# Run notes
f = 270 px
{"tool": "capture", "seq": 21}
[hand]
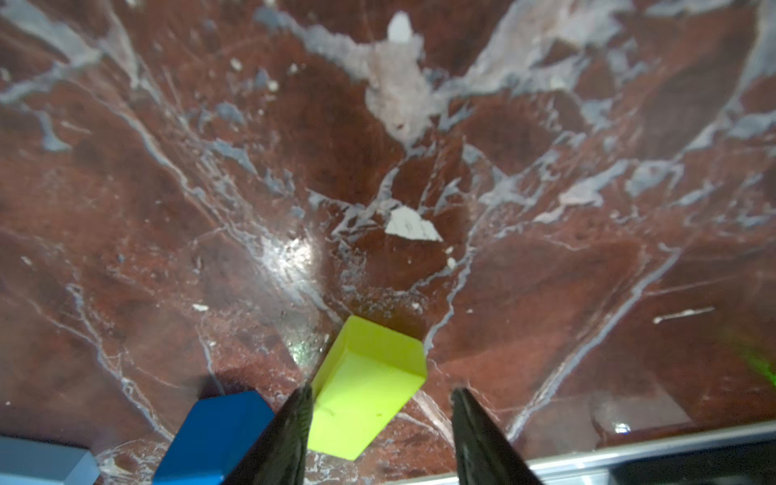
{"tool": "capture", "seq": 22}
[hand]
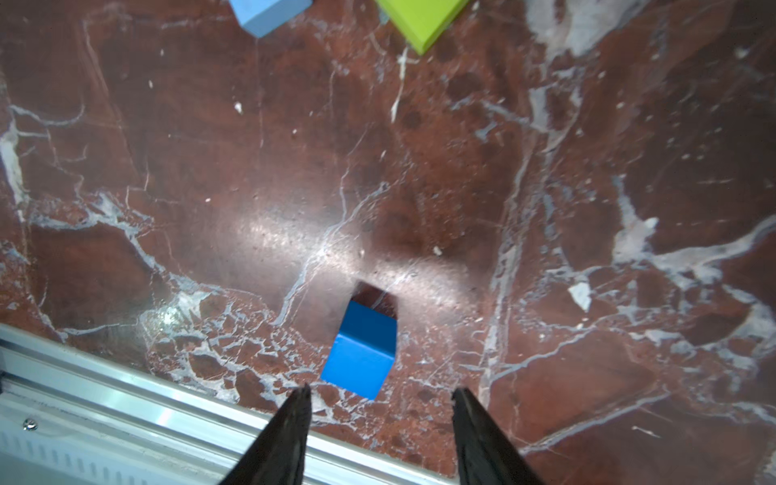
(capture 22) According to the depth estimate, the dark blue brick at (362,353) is 13 centimetres from the camera.
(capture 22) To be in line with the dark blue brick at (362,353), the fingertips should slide 1 centimetre to the left.
